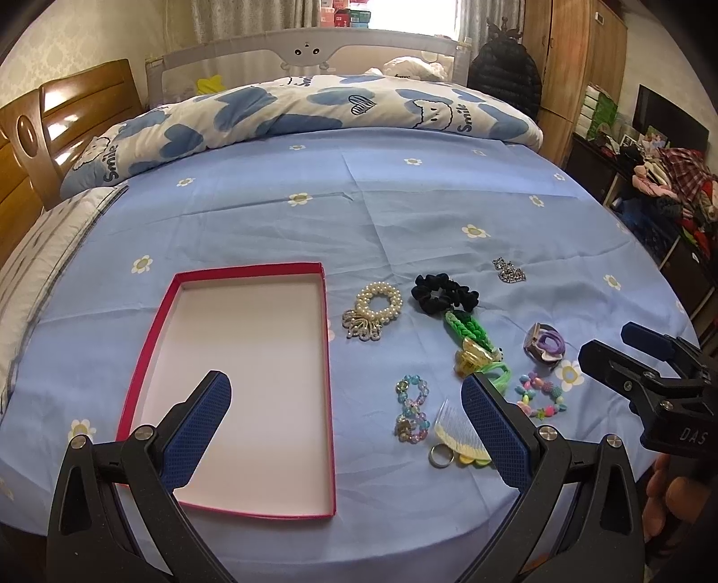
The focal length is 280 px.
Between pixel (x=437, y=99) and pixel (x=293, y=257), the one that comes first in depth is pixel (x=293, y=257).
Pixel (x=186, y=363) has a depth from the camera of 11 inches.
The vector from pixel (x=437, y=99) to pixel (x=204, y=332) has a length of 42 inches.
